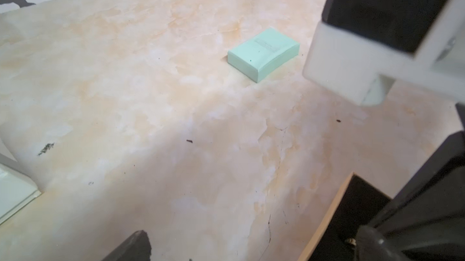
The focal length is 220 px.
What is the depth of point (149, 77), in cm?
24.8
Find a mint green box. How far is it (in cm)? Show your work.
Location: (270, 49)
Edges: (252, 38), (274, 69)
Size in pixels = sqrt((274 - 252)**2 + (69 - 38)**2) = 38 px
True size ~ 5.0 cm
Depth = focal length * true size / size in pixels = 220 * 5.0 / 38 = 28.9 cm
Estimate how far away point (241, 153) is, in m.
0.19
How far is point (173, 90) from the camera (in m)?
0.24
